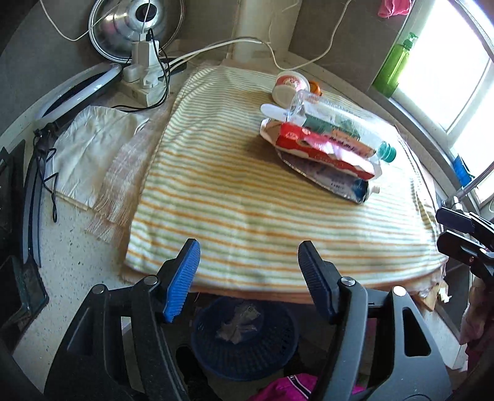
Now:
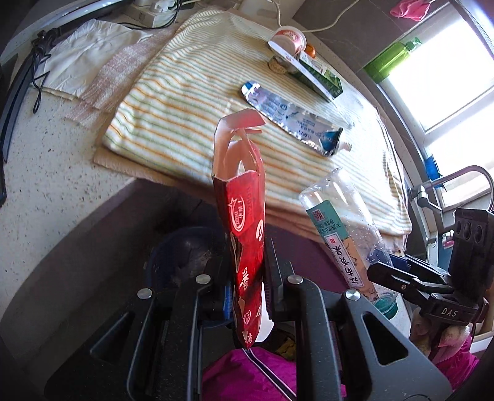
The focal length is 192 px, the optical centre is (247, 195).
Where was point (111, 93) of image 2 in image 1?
[121, 205]
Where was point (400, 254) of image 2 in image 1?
[440, 284]
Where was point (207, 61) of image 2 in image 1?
[209, 145]
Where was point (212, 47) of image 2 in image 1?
[212, 122]
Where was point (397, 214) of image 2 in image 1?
[432, 247]
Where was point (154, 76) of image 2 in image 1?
[157, 183]
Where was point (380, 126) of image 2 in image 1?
[403, 148]
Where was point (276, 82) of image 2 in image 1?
hidden
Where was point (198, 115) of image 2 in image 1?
[209, 220]
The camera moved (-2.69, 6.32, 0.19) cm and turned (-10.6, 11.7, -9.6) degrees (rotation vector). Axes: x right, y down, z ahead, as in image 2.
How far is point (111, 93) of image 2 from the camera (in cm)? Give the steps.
In image 1: (121, 205)
Lens distortion: too large to triangulate
Depth by eye: about 14.4 cm
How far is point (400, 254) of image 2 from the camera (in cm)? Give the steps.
In image 1: (440, 284)
Lens distortion: too large to triangulate
Depth by eye: about 28.9 cm
